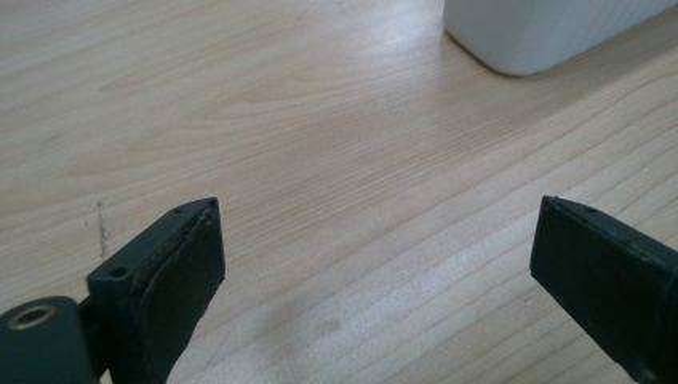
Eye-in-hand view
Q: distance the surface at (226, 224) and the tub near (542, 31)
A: Roughly 16.3 cm in a straight line.
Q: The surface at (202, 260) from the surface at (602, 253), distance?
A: Somewhere around 8.7 cm.
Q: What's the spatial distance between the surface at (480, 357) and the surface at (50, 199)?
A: Somewhere around 19.7 cm.
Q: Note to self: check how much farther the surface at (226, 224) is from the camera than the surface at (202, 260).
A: 6.9 cm, approximately.
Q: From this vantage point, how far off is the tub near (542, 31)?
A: I'd say 15.2 cm.
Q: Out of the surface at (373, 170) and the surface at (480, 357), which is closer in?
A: The closer one is the surface at (480, 357).
